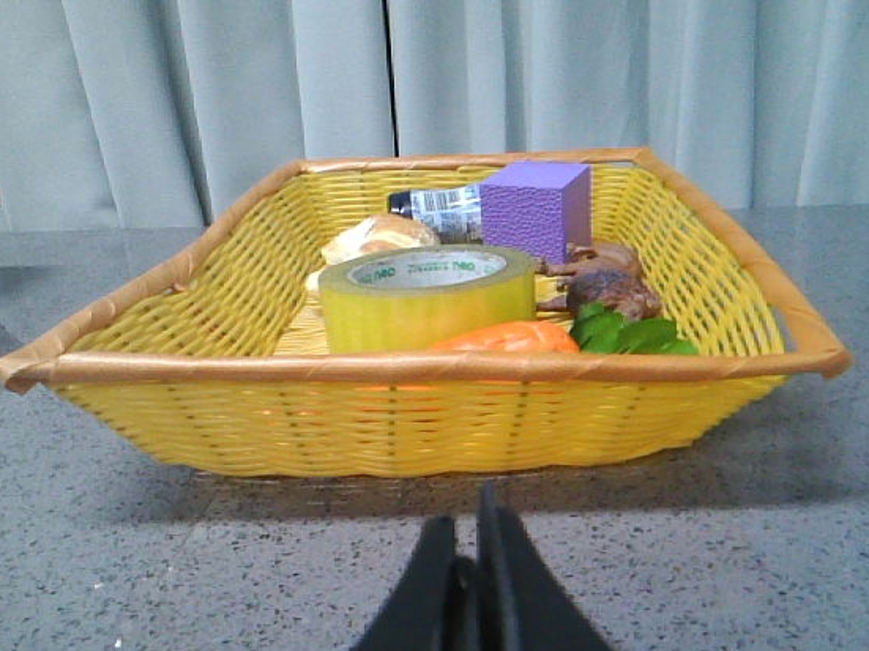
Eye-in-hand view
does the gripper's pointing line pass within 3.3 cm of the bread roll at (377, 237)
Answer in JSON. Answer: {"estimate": false}
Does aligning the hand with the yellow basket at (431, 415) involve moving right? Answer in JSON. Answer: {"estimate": false}
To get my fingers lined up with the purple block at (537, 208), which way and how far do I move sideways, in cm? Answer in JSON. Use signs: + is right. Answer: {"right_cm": 4.5}
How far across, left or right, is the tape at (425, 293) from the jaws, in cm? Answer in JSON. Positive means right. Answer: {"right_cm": -2.0}
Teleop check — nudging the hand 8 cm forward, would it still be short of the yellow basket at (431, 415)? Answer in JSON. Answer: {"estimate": true}
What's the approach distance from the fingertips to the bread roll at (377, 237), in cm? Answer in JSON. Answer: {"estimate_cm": 37.9}
